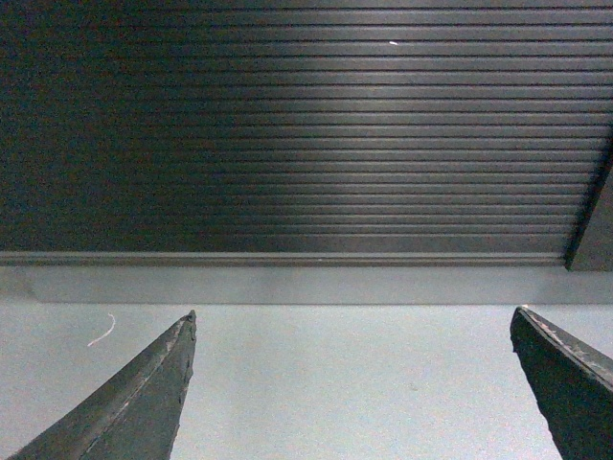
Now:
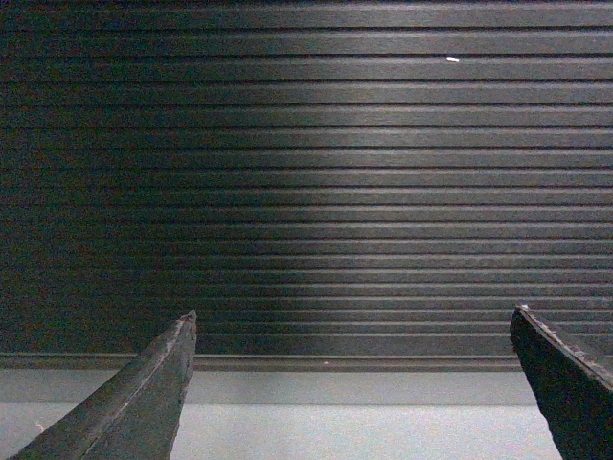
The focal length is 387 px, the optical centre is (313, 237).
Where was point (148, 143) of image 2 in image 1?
[209, 99]
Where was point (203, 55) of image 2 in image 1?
[245, 43]
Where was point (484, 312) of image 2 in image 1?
[428, 219]
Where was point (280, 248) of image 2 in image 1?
[290, 171]
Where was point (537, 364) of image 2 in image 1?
on the gripper
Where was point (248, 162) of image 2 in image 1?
[271, 111]
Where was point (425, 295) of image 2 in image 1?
[388, 207]
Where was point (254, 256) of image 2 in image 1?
[273, 177]
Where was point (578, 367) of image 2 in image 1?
on the gripper
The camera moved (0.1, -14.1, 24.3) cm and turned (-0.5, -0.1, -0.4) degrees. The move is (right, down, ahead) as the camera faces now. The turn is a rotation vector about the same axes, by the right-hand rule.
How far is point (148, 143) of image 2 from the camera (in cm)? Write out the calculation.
Match in image 1: (209, 99)
Lens distortion: small
With the camera's turn undone = (209, 99) rotated by (0.5, 0.1, 0.4) degrees = (210, 95)
Parallax in x = 210 - 148 = 62 px
Pixels from centre = 210 - 313 = -103 px
Depth = (focal length × move right - pixels from centre × move ahead) / parallax = (387 × 0.1 - (-103) × 24.3) / 62 = (38.7 - (-2502.9)) / 62 = 2541.6 / 62 = 41.0 cm
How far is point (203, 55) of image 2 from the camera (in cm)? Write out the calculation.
Match in image 1: (245, 43)
Lens distortion: small
With the camera's turn undone = (245, 43) rotated by (0.5, 0.1, 0.4) degrees = (247, 38)
Parallax in x = 247 - 203 = 44 px
Pixels from centre = 247 - 313 = -66 px
Depth = (focal length × move right - pixels from centre × move ahead) / parallax = (387 × 0.1 - (-66) × 24.3) / 44 = (38.7 - (-1603.8)) / 44 = 1642.5 / 44 = 37.3 cm
